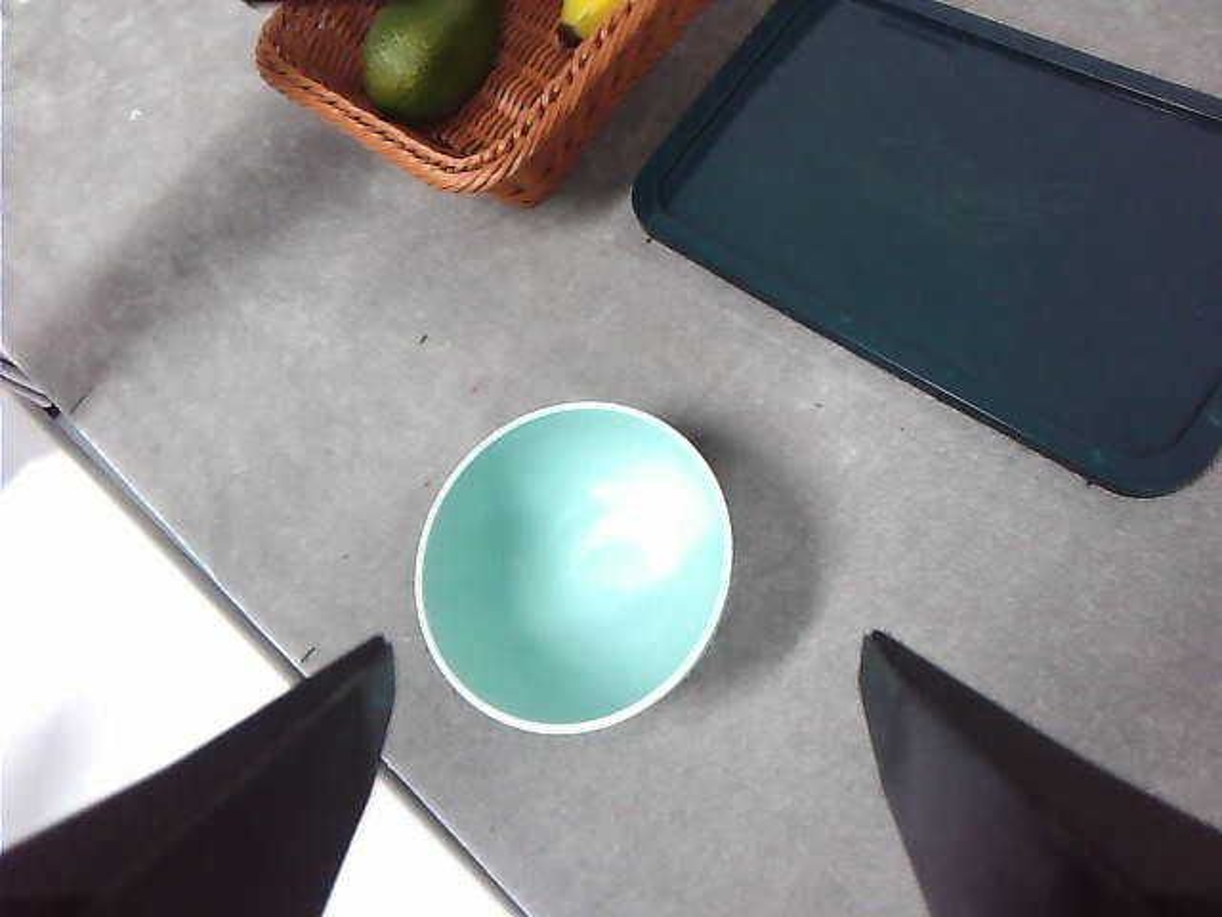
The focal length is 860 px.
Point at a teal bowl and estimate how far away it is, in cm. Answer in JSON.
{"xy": [575, 566], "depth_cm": 36.2}
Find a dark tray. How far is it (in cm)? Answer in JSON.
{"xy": [955, 213], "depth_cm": 36.9}
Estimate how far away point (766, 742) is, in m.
0.32
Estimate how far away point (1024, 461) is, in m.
0.33
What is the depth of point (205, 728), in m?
0.39
